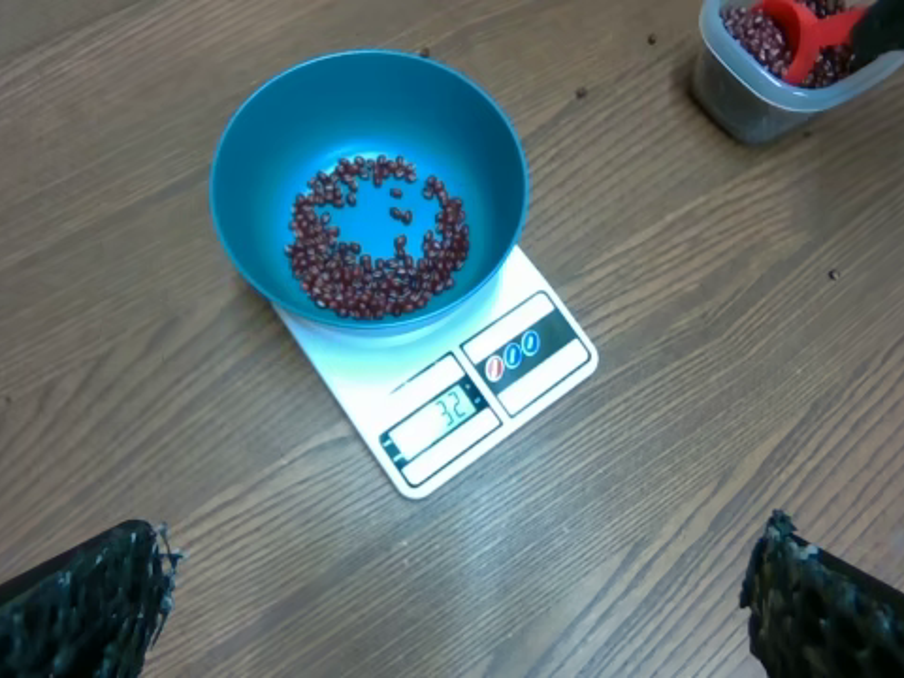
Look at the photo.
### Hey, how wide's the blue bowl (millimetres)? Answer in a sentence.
The real-world width of the blue bowl is close to 166mm.

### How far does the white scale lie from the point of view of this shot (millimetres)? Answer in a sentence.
Judging by eye, the white scale is 374mm from the camera.

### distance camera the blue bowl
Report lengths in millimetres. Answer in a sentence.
Relative to the camera, the blue bowl sits at a depth of 370mm.

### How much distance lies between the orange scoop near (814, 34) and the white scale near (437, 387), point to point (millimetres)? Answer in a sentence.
The 3D distance between the orange scoop near (814, 34) and the white scale near (437, 387) comes to 345mm.

